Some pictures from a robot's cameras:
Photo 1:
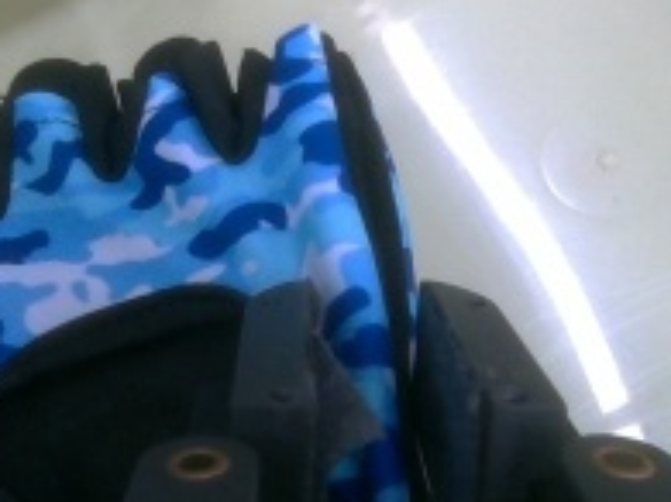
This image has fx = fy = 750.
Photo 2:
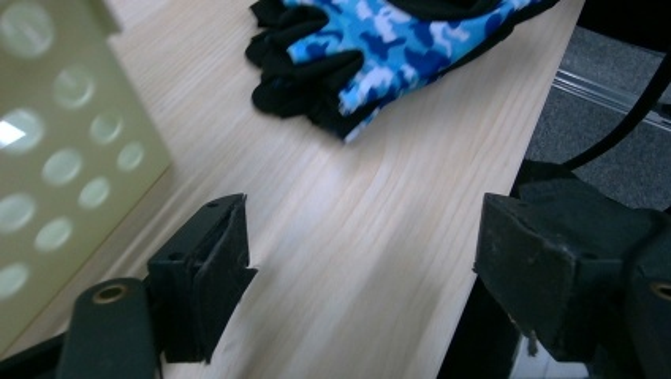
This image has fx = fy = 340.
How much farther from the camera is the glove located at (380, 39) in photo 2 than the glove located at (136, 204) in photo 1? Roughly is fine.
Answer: 2 cm
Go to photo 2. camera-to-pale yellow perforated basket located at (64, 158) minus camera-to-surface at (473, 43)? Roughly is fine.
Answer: -4 cm
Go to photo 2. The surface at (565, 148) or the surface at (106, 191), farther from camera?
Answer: the surface at (565, 148)
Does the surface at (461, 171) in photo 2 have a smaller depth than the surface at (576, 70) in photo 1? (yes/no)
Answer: yes
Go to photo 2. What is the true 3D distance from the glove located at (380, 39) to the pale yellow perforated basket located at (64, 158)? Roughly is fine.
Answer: 11 cm
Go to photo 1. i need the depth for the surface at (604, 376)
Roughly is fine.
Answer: 16 cm
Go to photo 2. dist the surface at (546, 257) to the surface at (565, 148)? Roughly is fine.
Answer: 116 cm
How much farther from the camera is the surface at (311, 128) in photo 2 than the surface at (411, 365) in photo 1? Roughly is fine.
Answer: 5 cm
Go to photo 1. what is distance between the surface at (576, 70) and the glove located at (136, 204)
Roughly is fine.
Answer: 11 cm
